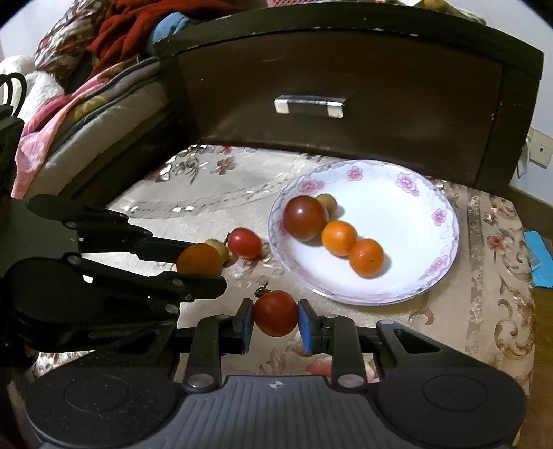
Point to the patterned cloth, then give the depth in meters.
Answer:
[207,187], 0.355 meters

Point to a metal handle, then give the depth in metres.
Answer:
[309, 105], 0.279 metres

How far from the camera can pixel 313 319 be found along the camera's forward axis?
4.05 inches

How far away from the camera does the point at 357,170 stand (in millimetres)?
281

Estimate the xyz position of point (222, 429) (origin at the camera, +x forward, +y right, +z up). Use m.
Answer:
(0.041, -0.011, -0.037)

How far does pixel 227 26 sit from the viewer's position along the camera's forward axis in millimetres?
242

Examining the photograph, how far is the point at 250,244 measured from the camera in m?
0.248

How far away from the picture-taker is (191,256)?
175 mm

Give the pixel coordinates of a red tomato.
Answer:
(275,313)

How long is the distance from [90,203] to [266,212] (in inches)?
11.64

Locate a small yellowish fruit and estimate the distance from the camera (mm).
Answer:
(327, 202), 251 mm

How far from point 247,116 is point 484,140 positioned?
33.1 cm

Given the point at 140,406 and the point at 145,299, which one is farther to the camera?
the point at 145,299

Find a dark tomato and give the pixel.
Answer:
[304,218]

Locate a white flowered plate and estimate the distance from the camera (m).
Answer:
[408,276], 0.196 m

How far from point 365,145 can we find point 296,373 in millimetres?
276

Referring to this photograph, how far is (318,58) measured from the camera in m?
0.240

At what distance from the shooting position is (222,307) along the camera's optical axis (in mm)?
231

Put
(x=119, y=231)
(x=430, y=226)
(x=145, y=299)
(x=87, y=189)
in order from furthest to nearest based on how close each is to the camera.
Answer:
(x=87, y=189) > (x=430, y=226) > (x=119, y=231) > (x=145, y=299)

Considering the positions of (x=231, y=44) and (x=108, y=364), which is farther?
(x=231, y=44)

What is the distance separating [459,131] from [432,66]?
81 mm

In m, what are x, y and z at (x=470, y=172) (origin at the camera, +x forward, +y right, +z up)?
(0.241, 0.240, 0.089)

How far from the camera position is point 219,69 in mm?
306
